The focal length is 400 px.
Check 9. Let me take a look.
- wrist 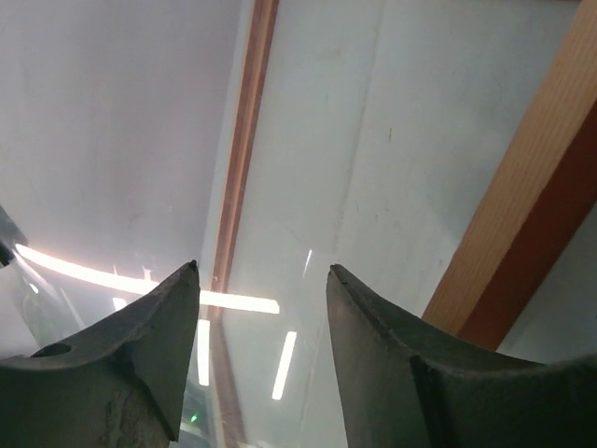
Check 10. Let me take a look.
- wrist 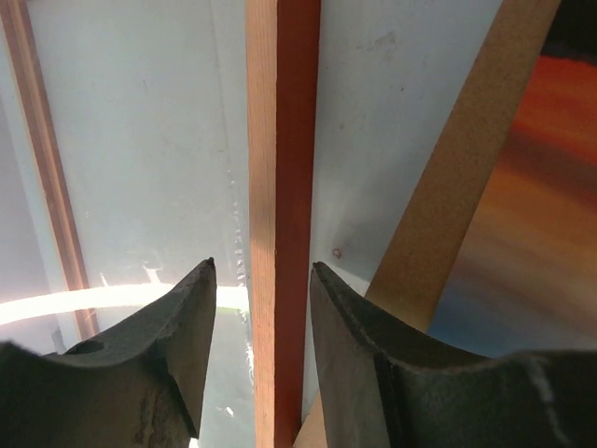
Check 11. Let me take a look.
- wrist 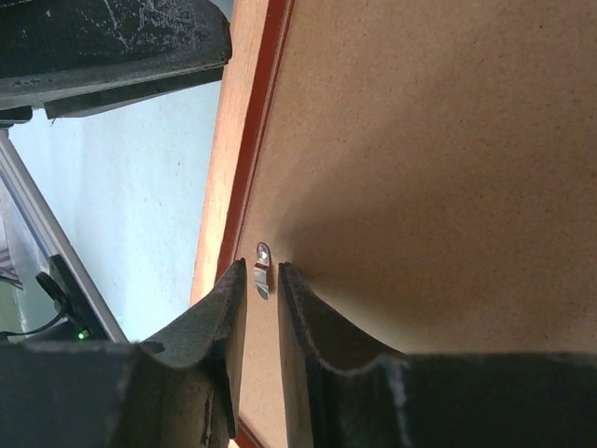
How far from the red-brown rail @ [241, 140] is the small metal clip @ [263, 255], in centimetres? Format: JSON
{"value_cm": 4.5}
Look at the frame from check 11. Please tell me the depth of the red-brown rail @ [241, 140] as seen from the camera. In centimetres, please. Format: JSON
{"value_cm": 13.8}
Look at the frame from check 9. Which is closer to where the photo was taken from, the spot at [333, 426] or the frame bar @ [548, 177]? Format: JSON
{"value": "frame bar @ [548, 177]"}
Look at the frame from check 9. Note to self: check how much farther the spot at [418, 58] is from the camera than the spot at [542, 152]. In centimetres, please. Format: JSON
{"value_cm": 6.7}
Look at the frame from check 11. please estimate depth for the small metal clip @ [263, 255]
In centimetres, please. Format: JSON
{"value_cm": 15.7}
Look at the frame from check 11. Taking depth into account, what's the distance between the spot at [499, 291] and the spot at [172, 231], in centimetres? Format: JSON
{"value_cm": 17.0}
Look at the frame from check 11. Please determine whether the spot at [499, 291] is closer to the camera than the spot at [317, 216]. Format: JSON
{"value": true}
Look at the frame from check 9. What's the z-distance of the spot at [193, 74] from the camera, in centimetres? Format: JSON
{"value_cm": 58.9}
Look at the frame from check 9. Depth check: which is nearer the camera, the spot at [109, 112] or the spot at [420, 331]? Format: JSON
{"value": "spot at [420, 331]"}
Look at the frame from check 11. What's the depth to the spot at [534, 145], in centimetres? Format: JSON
{"value_cm": 9.0}
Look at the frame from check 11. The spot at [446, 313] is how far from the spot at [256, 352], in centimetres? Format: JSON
{"value_cm": 9.5}
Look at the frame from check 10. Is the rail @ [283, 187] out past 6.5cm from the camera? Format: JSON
{"value": true}
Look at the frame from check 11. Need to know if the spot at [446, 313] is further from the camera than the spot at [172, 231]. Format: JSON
{"value": false}
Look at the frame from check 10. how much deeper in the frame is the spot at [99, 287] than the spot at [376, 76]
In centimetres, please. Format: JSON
{"value_cm": 26.8}
